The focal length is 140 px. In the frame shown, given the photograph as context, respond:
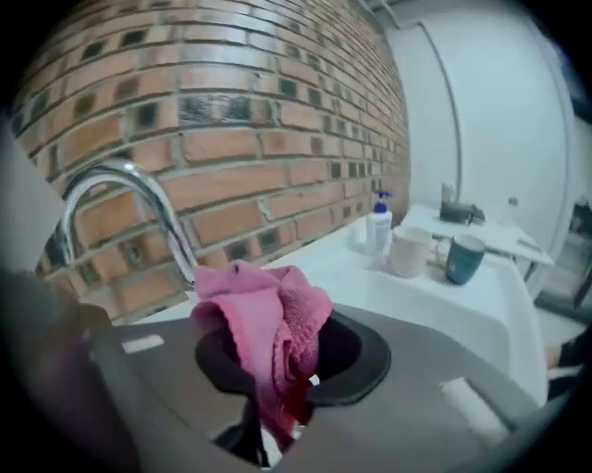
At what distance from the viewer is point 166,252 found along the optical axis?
164 mm

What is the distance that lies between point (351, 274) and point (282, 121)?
343mm

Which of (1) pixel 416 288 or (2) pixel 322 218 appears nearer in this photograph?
(1) pixel 416 288

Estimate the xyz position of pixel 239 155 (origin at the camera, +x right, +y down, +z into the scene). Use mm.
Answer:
(-91, -125, 198)

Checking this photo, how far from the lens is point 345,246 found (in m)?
0.36

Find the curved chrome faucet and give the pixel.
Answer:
(111,170)

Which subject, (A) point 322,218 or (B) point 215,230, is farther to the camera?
(A) point 322,218

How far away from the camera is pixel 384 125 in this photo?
464 mm

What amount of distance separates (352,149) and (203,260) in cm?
46.6

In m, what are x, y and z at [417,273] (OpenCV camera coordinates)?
(0.262, 0.087, 0.241)

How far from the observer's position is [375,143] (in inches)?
17.31

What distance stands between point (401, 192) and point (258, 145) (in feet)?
3.13

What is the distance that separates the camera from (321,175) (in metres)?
0.31

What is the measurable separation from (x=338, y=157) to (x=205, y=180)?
0.31 meters

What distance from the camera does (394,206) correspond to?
716mm

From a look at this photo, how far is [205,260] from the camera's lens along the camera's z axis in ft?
0.67

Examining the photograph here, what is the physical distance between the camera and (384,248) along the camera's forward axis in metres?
0.33

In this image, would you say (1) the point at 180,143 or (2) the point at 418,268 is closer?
(1) the point at 180,143
